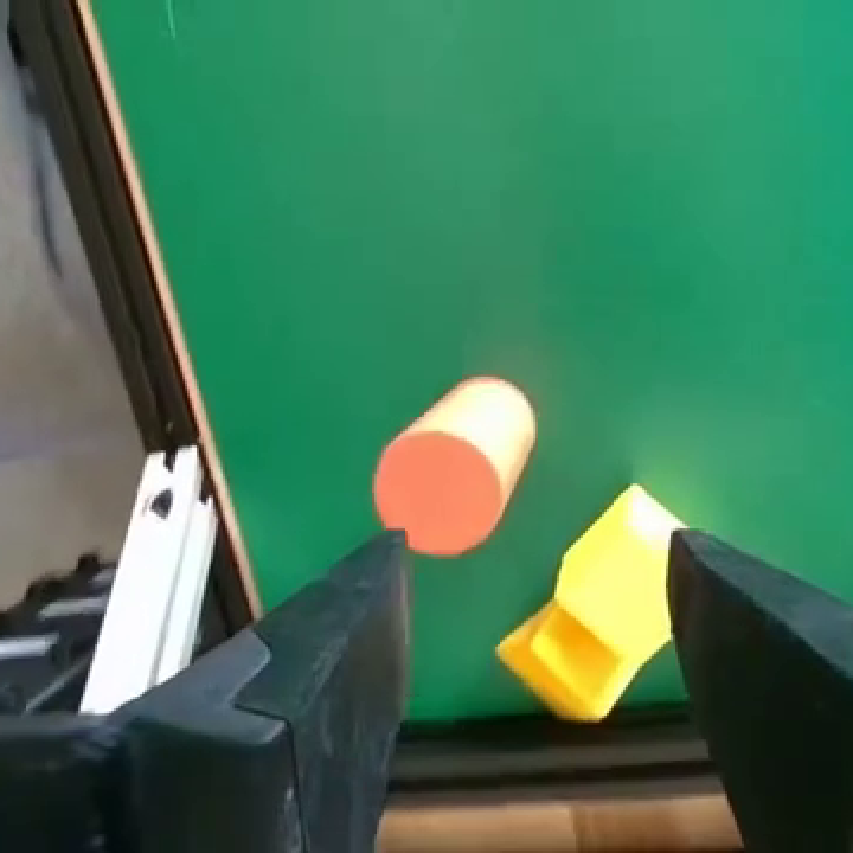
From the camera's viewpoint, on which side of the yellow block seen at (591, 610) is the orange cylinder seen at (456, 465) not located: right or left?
right
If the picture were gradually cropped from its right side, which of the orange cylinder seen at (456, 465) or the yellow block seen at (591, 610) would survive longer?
the orange cylinder
